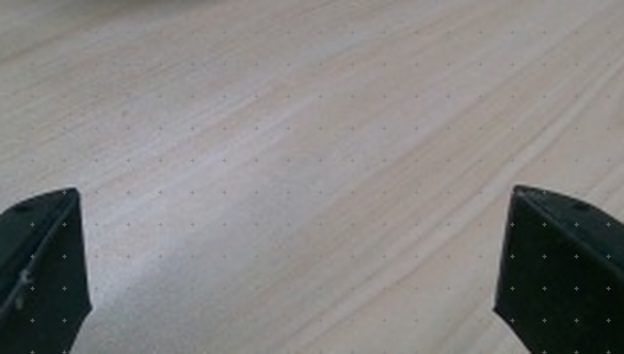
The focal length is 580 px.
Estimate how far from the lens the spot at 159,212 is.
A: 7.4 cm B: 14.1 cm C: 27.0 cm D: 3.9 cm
B
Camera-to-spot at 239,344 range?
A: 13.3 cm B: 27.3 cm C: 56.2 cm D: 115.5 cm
A
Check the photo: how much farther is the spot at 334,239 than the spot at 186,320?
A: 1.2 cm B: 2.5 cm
B
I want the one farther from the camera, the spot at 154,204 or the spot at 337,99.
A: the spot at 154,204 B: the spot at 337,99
B
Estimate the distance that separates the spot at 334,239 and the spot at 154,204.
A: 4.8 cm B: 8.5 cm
A
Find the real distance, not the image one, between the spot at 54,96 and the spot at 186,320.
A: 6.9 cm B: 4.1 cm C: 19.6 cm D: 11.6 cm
A
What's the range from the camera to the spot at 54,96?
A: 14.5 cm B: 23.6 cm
A
